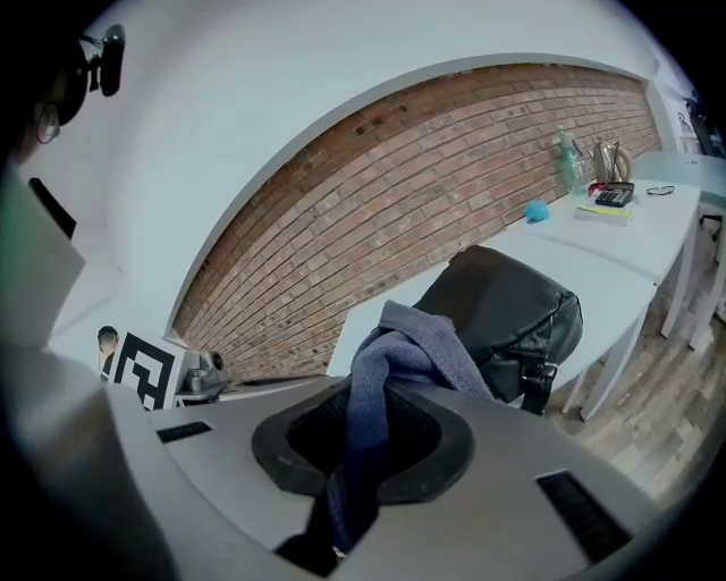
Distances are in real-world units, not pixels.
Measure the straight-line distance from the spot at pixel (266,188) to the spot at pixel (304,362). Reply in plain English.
Best guess: 100.5 cm.
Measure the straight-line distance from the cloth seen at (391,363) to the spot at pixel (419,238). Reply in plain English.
Best guess: 65.6 cm.
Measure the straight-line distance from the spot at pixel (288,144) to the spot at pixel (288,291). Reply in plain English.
Best guess: 64.3 cm.
